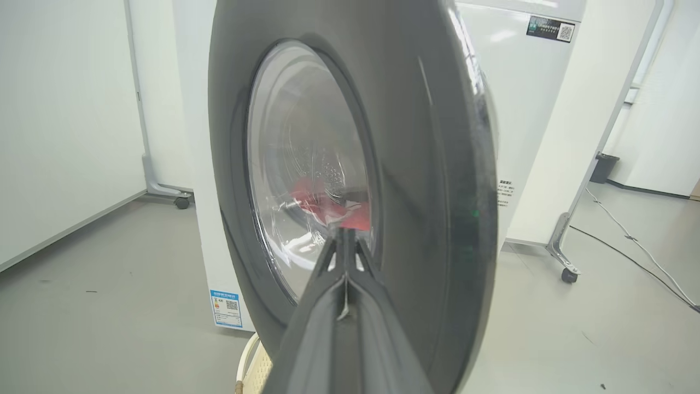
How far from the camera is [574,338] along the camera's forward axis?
709mm

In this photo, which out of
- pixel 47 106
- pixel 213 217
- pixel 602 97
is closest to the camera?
pixel 213 217

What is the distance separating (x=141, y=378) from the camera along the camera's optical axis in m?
0.49

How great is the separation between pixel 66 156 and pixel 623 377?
159.7cm

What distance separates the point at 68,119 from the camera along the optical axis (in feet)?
2.44

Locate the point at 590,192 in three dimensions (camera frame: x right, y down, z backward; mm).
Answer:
(1890, -18, -2037)

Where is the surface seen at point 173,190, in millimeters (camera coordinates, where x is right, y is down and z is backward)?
(-679, -16, -1042)

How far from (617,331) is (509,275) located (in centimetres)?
31.6

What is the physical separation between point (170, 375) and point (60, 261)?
58.1 centimetres

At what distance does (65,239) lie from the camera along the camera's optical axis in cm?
85.1

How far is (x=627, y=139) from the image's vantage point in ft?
7.12

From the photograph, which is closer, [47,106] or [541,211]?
[47,106]

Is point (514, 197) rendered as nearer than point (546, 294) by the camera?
Yes

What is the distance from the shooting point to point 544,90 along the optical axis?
1.175 feet

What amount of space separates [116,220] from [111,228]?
0.07 m

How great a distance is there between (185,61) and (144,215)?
0.89 meters

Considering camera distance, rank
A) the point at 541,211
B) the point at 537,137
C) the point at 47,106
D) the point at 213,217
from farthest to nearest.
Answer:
the point at 541,211 → the point at 47,106 → the point at 213,217 → the point at 537,137

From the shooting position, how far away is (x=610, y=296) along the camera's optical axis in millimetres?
892

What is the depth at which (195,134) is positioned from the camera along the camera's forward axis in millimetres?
434

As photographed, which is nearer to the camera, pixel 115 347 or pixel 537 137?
pixel 537 137

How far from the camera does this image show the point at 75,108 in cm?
75.5

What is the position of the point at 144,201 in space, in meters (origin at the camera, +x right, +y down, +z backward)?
(-0.873, 0.029, -1.138)

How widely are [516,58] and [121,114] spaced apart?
112.5 centimetres
